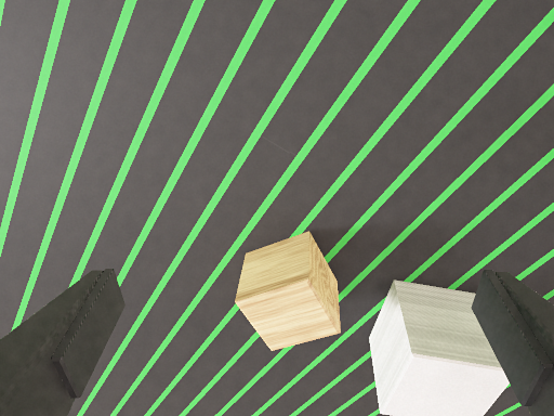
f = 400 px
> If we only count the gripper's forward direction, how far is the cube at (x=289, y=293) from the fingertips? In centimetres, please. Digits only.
3.1
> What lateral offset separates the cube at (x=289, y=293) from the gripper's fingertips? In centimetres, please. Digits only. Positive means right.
-0.1
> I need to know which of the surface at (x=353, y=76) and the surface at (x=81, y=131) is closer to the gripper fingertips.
surface at (x=353, y=76)
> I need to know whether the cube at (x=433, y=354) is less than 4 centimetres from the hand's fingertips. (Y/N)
N
